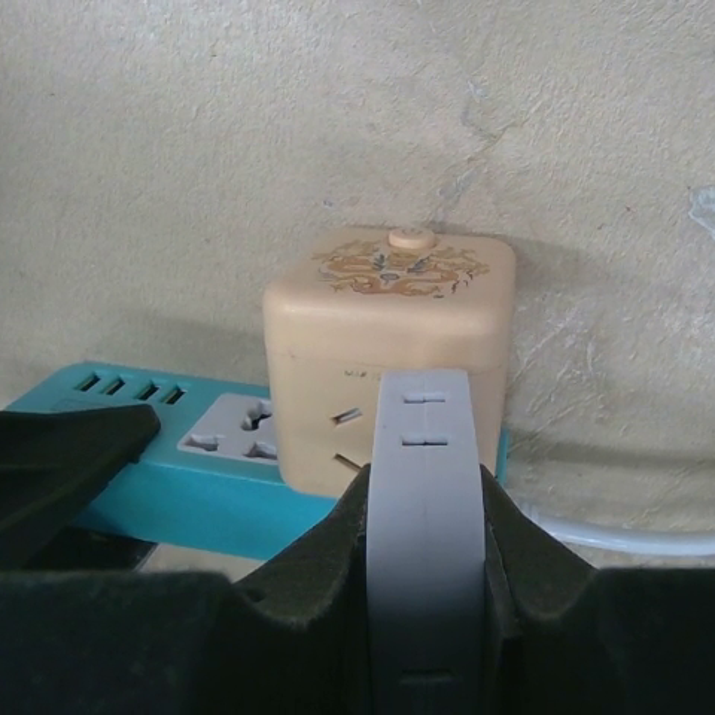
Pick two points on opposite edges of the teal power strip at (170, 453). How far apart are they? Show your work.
Physical size ≈ 5.5 cm
Opposite edges: (156, 542), (184, 376)
Size in pixels = √((184 − 156)² + (542 − 376)²) = 168 px
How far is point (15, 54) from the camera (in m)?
0.18
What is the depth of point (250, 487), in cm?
18.1
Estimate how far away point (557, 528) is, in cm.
21.9
